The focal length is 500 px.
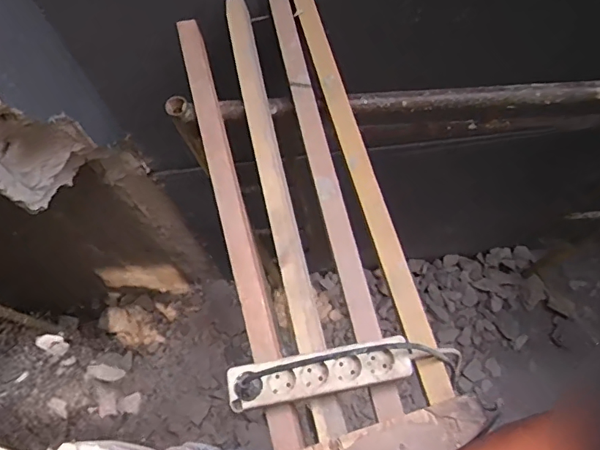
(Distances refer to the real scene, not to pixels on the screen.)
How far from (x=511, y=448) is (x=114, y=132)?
50.48 inches

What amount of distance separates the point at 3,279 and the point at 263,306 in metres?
2.028

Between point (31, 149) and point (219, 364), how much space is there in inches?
61.03

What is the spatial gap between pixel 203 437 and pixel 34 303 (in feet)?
3.413

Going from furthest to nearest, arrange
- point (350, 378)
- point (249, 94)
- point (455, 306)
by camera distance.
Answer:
point (455, 306)
point (249, 94)
point (350, 378)

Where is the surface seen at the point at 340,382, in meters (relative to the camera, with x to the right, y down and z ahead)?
(0.055, 0.210, 0.669)

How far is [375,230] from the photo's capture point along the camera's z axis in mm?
783

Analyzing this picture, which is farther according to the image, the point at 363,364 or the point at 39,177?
the point at 39,177

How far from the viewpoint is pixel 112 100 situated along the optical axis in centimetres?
123.0

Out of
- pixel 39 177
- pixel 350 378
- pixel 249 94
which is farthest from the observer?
pixel 39 177

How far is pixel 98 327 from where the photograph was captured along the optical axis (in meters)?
2.629

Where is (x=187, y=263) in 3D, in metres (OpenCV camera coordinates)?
(-0.533, 0.185, 2.427)

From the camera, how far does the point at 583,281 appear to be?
2.552 m

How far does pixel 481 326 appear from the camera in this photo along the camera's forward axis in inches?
97.70

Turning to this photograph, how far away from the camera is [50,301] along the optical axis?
2.519 m

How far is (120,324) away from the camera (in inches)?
104.11

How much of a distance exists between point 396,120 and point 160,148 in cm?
70.7

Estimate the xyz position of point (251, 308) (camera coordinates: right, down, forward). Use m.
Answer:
(-0.072, 0.125, 0.758)

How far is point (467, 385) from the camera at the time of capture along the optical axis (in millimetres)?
2354

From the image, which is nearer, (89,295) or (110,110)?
(110,110)

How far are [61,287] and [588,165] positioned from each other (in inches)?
89.72

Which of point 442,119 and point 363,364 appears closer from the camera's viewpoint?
point 363,364

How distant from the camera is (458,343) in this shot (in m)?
2.414
